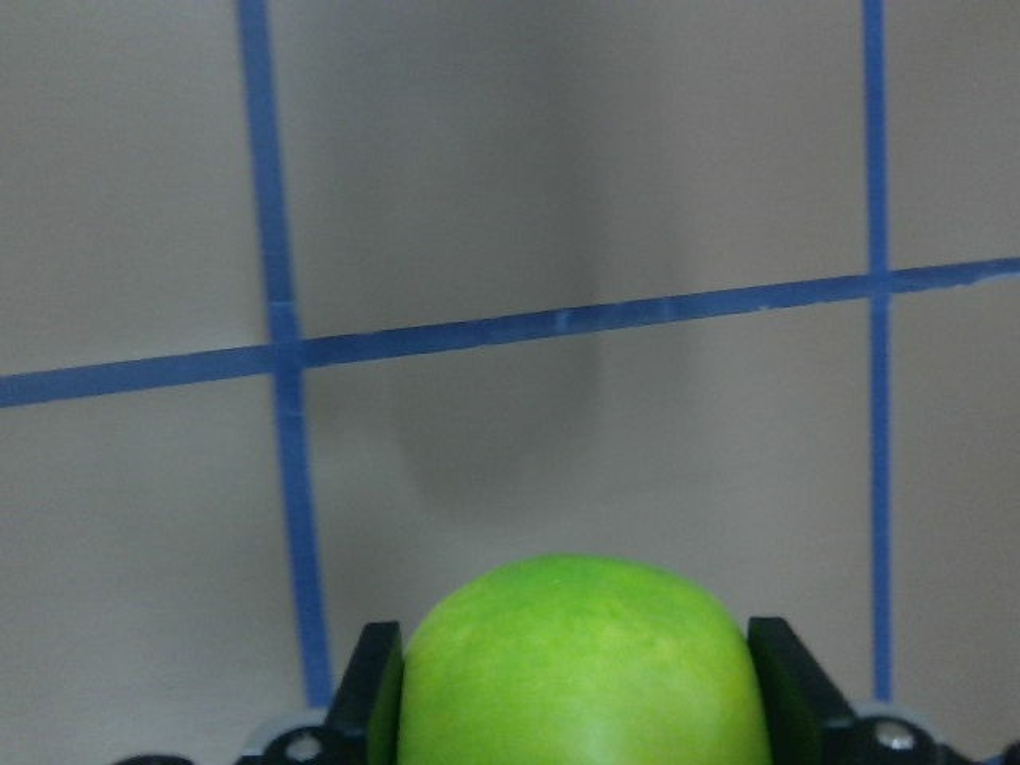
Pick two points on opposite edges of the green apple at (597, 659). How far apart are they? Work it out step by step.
Real size ≈ 6.8 cm
Opposite edges: (407, 659), (751, 659)
Size in the image = 751 - 407 = 344 px
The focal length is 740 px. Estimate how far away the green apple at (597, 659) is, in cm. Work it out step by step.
Depth = focal length · real size / size in the image = 740 · 6.8 / 344 = 14.6 cm
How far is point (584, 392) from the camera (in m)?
0.284
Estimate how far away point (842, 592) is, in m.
0.325
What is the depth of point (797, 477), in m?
0.312
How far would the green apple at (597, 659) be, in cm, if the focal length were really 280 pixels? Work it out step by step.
Depth = focal length · real size / size in the image = 280 · 6.8 / 344 = 5.5 cm
